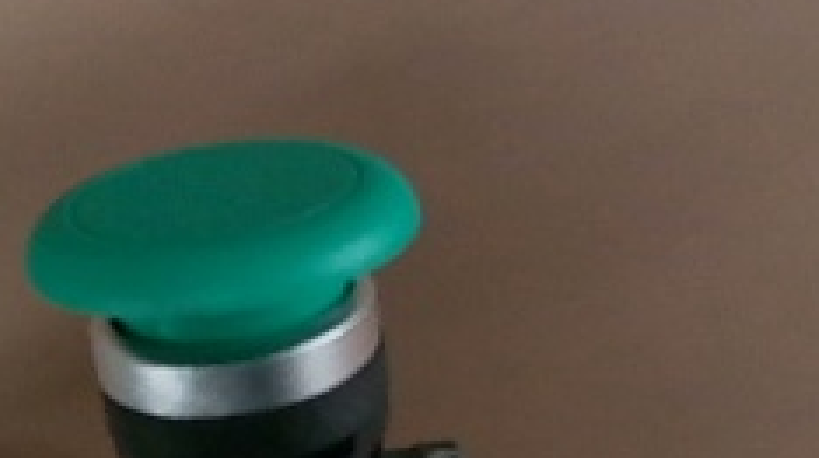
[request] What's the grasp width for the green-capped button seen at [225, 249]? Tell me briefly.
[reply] I'd say 37 millimeters.
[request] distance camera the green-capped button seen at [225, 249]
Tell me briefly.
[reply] 129 millimeters, roughly.
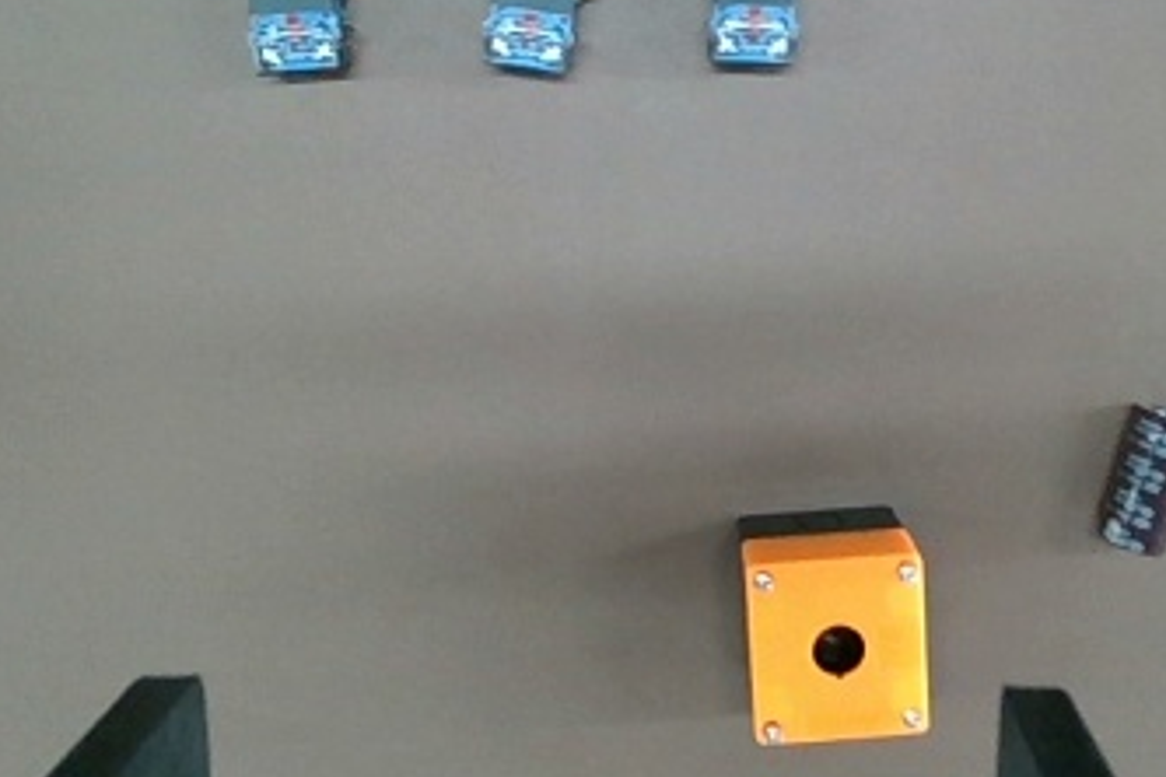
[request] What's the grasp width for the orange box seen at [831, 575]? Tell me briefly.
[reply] I'd say 73 millimeters.
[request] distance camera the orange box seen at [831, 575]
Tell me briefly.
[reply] 552 millimeters, roughly.
